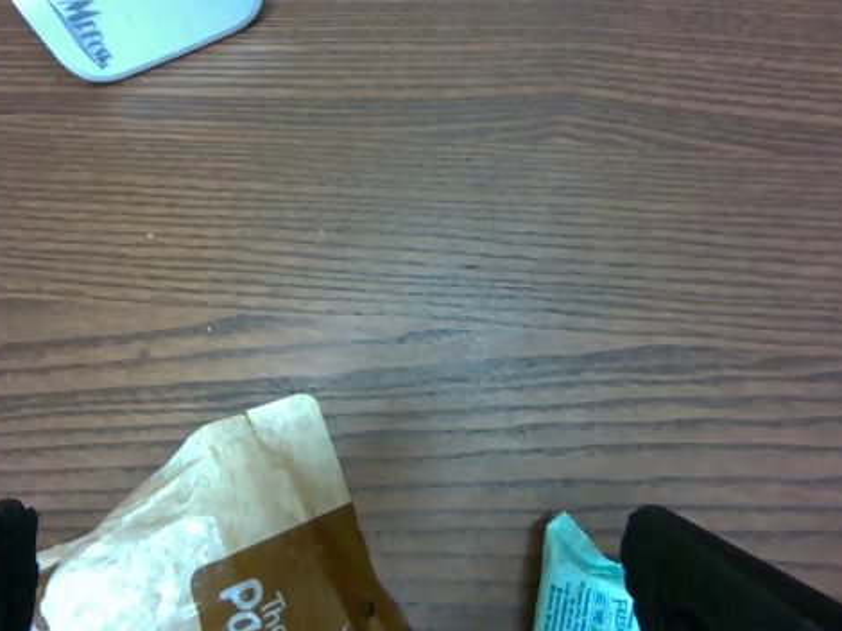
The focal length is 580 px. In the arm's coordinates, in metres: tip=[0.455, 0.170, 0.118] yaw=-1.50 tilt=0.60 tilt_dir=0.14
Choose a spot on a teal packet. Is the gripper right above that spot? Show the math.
Teal packet: at (584, 612)
Going straight down, the gripper lands at: (363, 470)
Offset right in the picture ≈ 0.069 m
Offset up in the picture ≈ -0.040 m
Picture right, in the arm's axes = (cos(yaw), sin(yaw)) = (cos(-1.50), sin(-1.50)) = (0.071, -0.997)
Picture up, in the arm's axes = (-sin(yaw), cos(yaw)) = (0.997, 0.071)
Move = offset right × picture right + offset up × picture up = 0.069 × (0.071, -0.997) + (-0.040) × (0.997, 0.071) = (-0.035, -0.072) m
Goal = tip + move = (0.455, 0.170) + (-0.035, -0.072) = (0.420, 0.098) m
Length of the move = √((-0.035)² + (-0.072)²) = 0.080 m
Lined up (within 0.02 m)? 0.080 ≥ 0.02, so no
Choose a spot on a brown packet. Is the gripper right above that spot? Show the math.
Brown packet: at (221, 561)
Going straight down, the gripper lands at: (363, 470)
Offset right in the picture ≈ -0.046 m
Offset up in the picture ≈ -0.028 m
Picture right, in the arm's axes = (cos(yaw), sin(yaw)) = (cos(-1.50), sin(-1.50)) = (0.071, -0.997)
Picture up, in the arm's axes = (-sin(yaw), cos(yaw)) = (0.997, 0.071)
Move = offset right × picture right + offset up × picture up = -0.046 × (0.071, -0.997) + (-0.028) × (0.997, 0.071) = (-0.031, 0.044) m
Goal = tip + move = (0.455, 0.170) + (-0.031, 0.044) = (0.424, 0.214) m
Length of the move = √((-0.031)² + 0.044²) = 0.054 m
Lined up (within 0.02 m)? 0.054 ≥ 0.02, so no
